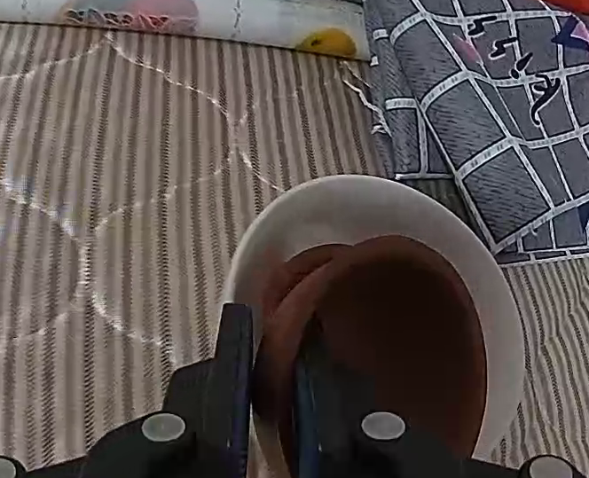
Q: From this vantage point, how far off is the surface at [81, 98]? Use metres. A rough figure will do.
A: That's 0.26 metres.
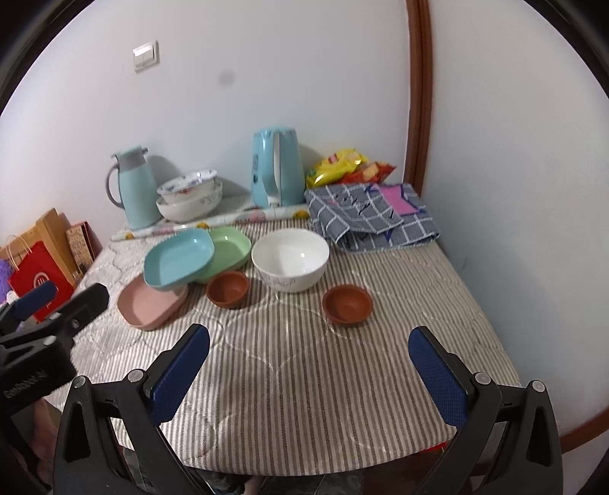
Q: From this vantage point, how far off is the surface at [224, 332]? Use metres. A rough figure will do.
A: That's 0.32 metres.
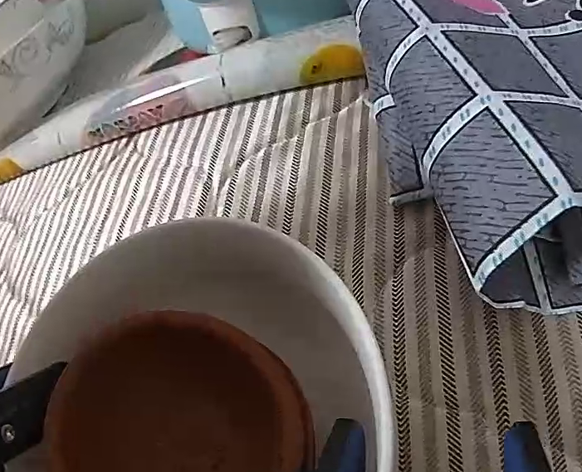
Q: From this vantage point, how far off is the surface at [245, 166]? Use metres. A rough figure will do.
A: That's 0.25 metres.
